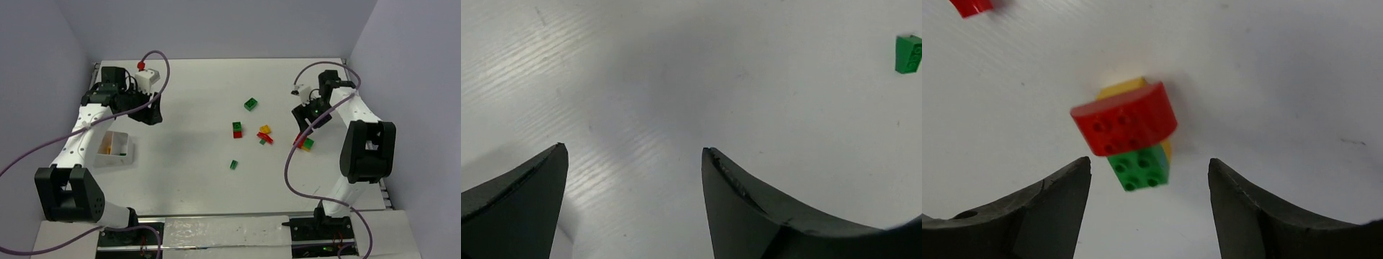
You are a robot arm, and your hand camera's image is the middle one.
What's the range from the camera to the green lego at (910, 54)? roughly 12.6in
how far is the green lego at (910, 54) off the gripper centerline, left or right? 9.8in right
